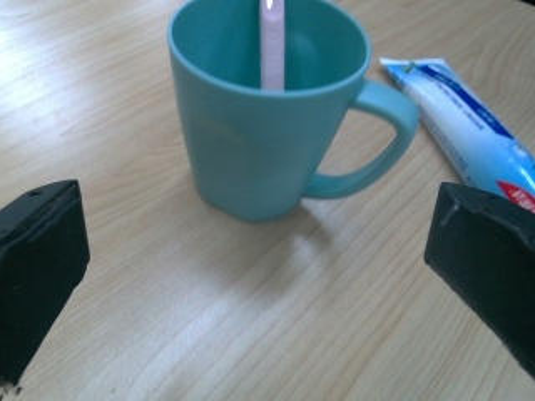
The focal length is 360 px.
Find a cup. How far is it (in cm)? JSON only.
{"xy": [259, 132], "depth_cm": 15.1}
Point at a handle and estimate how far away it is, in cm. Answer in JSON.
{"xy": [380, 101], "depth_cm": 15.0}
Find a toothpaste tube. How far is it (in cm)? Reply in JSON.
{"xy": [495, 166], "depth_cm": 21.9}
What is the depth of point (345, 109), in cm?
15.5
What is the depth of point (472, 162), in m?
0.232
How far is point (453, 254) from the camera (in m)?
0.080
